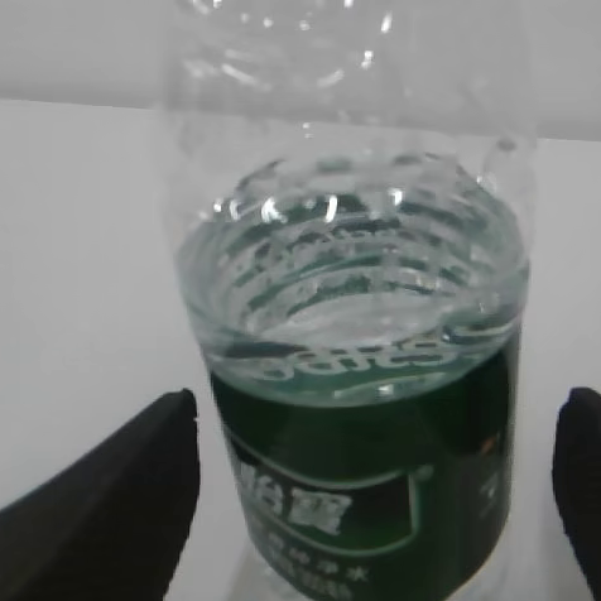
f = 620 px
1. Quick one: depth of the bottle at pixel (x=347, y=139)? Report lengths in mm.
approx. 369mm
